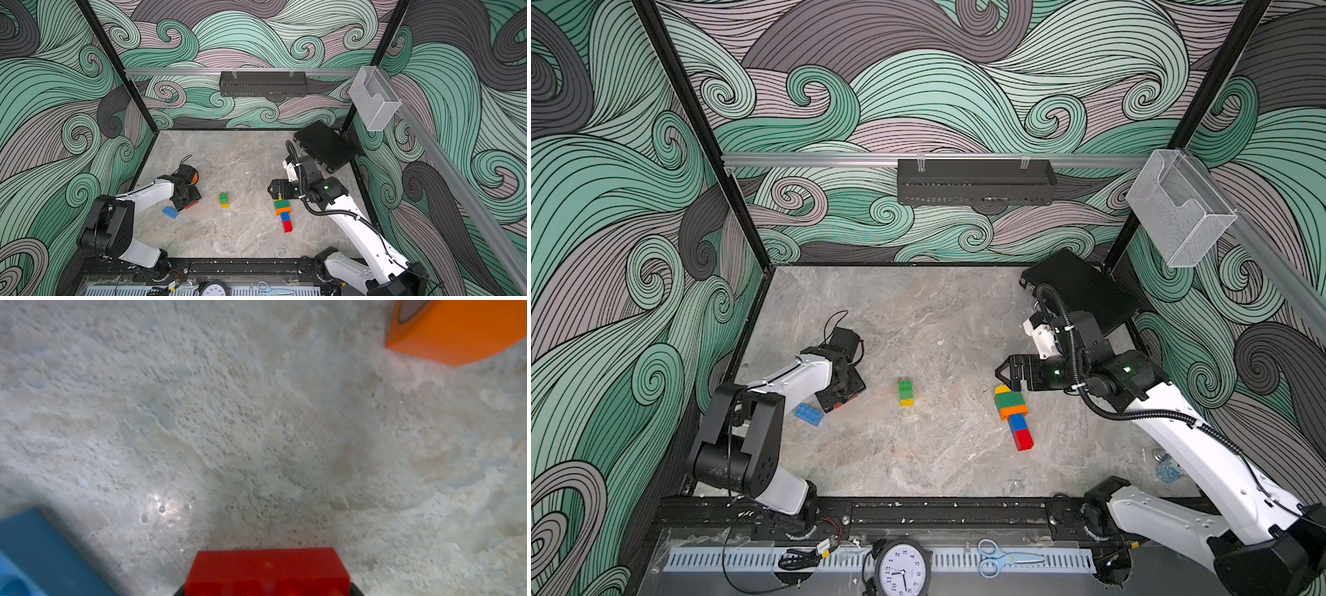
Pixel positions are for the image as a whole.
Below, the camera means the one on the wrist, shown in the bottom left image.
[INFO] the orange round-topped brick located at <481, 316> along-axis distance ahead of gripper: 0.011m
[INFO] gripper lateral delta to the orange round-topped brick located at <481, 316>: Right by 0.061m
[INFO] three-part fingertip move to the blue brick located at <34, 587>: Left by 0.087m, then up by 0.016m, then back by 0.010m
